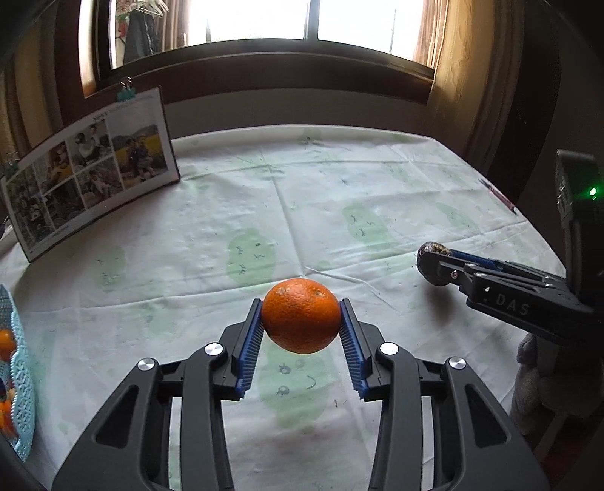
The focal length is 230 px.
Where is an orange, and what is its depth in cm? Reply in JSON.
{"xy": [301, 314], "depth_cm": 10.0}
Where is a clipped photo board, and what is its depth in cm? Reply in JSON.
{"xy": [112, 157], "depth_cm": 21.1}
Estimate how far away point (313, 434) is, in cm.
10.8
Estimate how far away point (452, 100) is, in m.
0.588
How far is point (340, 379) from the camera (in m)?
0.135
